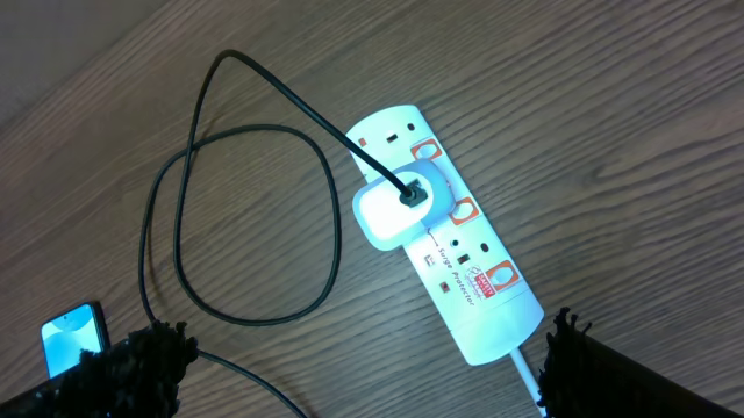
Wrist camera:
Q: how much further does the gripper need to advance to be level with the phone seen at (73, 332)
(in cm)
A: 22.2cm
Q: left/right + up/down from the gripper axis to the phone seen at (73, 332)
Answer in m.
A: left by 0.304m, down by 0.205m
